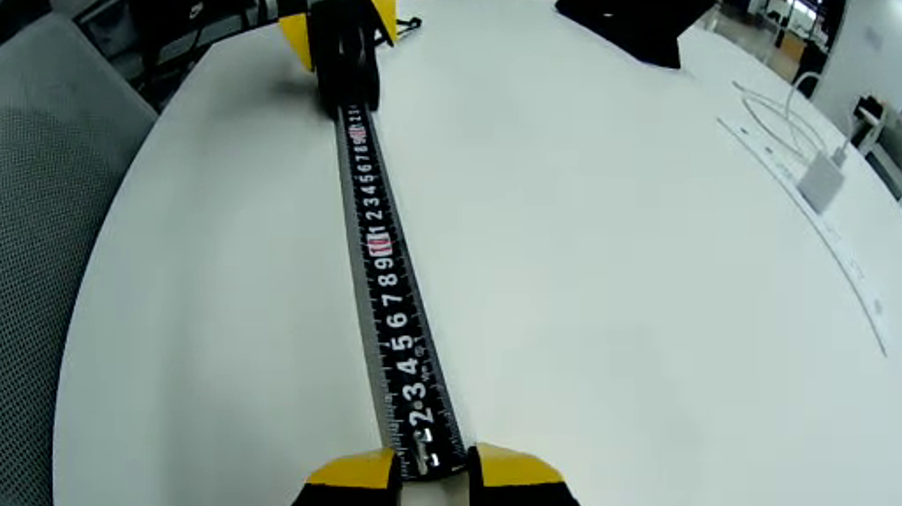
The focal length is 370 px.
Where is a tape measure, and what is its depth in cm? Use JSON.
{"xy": [407, 380], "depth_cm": 13.2}
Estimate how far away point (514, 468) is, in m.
0.09
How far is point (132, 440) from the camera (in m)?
0.12
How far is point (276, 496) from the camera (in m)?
0.12
